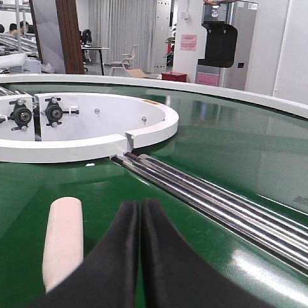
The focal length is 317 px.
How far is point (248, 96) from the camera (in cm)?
138.6
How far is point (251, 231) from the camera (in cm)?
44.9
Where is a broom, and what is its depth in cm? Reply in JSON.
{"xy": [64, 240], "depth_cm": 31.9}
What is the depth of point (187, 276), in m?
0.069
